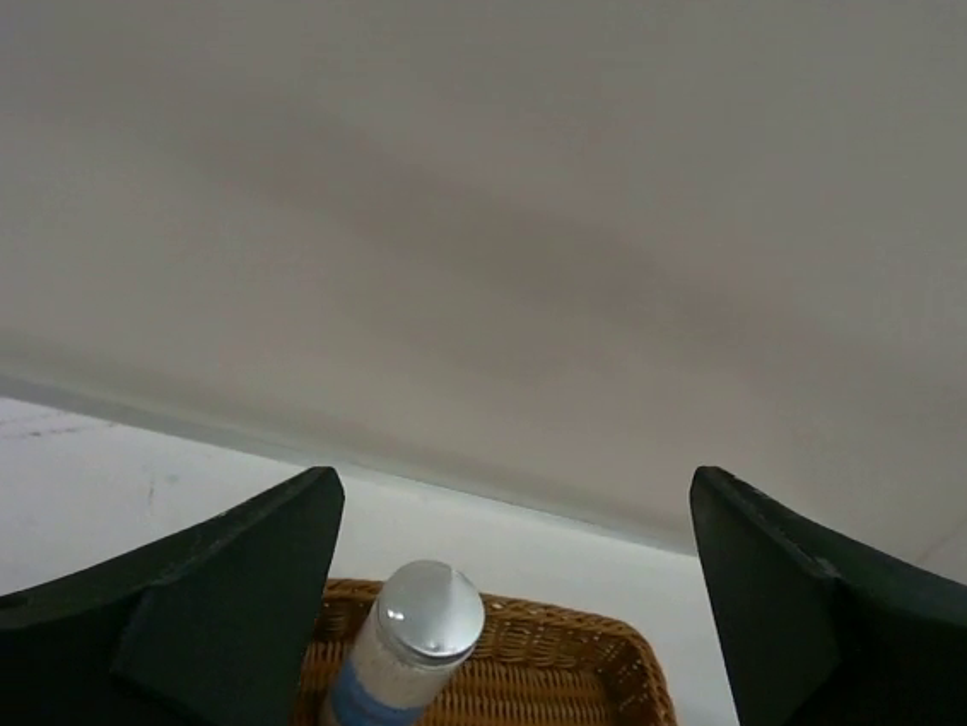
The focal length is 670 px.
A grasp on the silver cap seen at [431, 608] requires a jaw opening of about 6 centimetres.
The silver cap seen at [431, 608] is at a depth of 35 centimetres.
